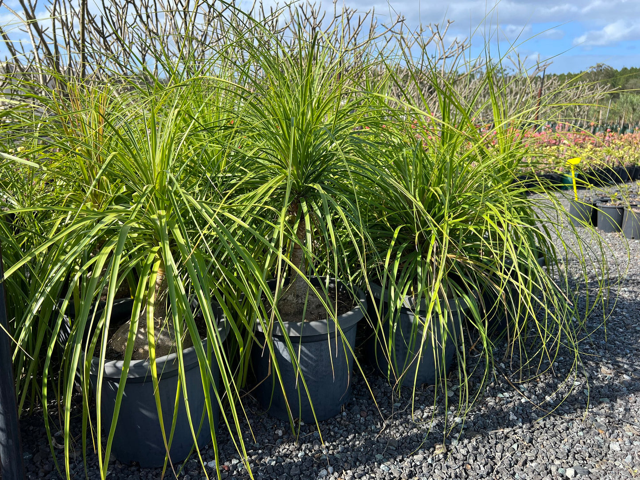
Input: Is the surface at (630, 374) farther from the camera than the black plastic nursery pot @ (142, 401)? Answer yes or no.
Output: Yes
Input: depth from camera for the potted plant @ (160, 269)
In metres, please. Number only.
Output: 1.76
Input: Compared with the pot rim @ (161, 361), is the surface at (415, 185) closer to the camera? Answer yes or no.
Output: No
